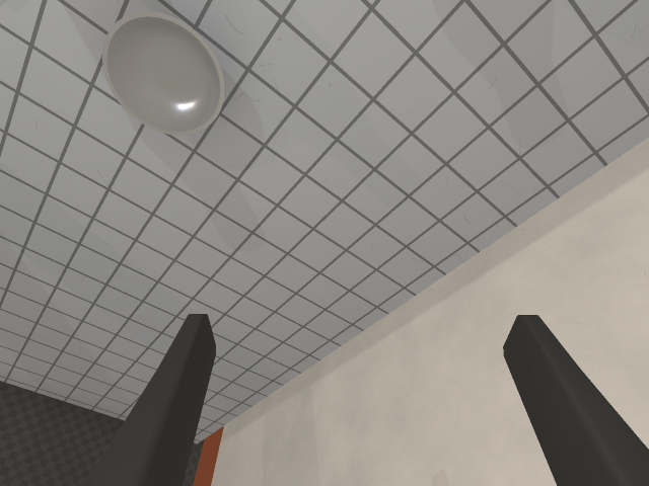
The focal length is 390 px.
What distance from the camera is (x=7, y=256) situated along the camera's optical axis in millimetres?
421

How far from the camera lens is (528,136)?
1.047ft

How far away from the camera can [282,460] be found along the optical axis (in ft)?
1.902

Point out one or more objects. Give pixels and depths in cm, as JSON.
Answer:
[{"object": "bowl", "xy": [163, 73], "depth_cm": 29.0}]

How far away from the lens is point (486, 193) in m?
0.356

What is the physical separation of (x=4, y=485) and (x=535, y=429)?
71.0 cm

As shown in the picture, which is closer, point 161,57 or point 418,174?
point 161,57

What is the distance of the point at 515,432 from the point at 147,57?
1.390ft

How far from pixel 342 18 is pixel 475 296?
0.325 metres

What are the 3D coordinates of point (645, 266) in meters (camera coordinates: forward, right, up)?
(0.321, 0.266, -0.020)

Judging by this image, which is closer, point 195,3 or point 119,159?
point 195,3

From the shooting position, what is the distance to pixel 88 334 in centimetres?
50.9

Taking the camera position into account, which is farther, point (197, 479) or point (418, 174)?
point (197, 479)

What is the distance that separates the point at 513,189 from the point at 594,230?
0.097 metres

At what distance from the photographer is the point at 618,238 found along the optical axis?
0.351m

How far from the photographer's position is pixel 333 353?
617mm

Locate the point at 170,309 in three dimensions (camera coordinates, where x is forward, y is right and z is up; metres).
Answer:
(0.472, -0.187, -0.081)

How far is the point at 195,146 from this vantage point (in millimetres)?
332
